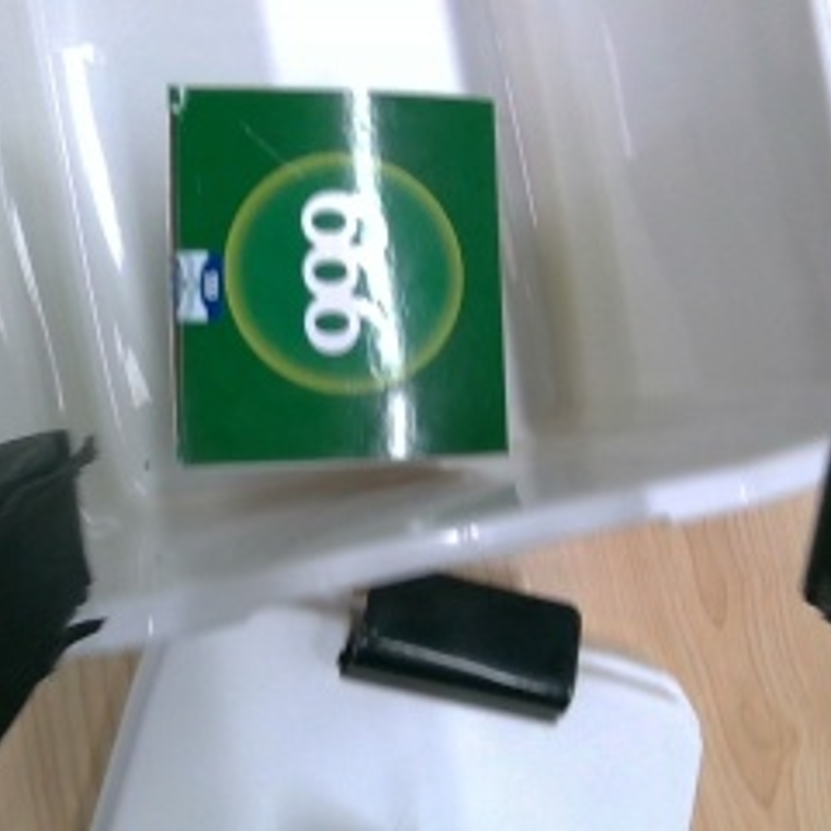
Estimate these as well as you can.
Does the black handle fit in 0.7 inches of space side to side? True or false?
false
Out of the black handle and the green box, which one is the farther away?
the black handle
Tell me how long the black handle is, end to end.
2.7 inches
